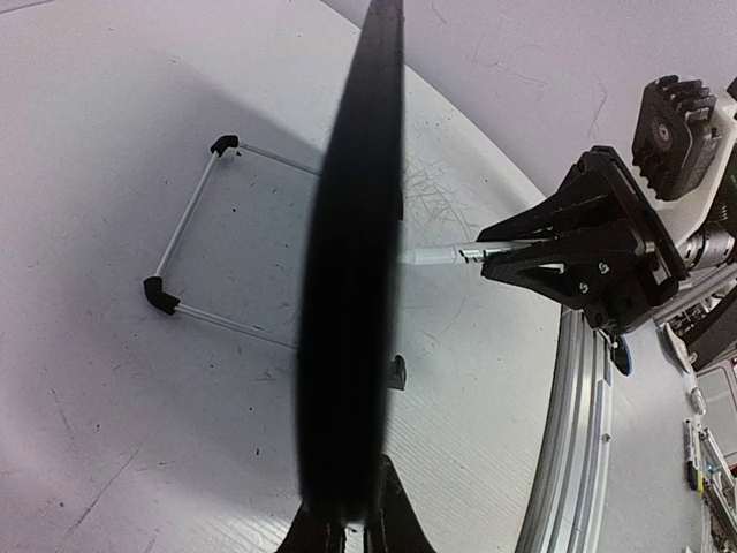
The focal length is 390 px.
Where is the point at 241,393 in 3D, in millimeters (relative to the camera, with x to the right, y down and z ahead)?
(-67, 71, 210)

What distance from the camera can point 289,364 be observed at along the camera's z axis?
0.775ft

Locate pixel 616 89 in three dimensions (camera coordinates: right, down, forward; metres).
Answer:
(0.445, -0.310, 0.527)

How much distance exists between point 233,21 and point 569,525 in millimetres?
682

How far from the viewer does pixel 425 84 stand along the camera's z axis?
2.085ft

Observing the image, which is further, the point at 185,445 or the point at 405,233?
the point at 405,233

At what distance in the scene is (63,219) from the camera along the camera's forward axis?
0.653 feet

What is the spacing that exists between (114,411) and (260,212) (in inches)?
6.91

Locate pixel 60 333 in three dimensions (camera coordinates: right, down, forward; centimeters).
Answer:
(-16.2, 3.5, 16.9)

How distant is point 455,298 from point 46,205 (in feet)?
1.108

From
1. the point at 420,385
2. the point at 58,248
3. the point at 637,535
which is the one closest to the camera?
the point at 58,248

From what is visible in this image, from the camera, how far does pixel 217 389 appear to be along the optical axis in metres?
0.203

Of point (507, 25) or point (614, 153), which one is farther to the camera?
point (507, 25)

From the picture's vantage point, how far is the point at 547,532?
249 millimetres

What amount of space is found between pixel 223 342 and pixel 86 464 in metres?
0.107

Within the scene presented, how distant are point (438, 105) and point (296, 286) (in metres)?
0.474

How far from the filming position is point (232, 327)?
0.749ft

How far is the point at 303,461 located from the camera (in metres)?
0.206

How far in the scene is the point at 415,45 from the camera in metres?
0.657

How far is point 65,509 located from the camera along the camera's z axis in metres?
0.126

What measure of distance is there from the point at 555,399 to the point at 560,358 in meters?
0.061

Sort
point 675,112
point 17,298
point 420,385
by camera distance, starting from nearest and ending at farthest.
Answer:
1. point 675,112
2. point 17,298
3. point 420,385

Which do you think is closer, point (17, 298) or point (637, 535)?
point (17, 298)
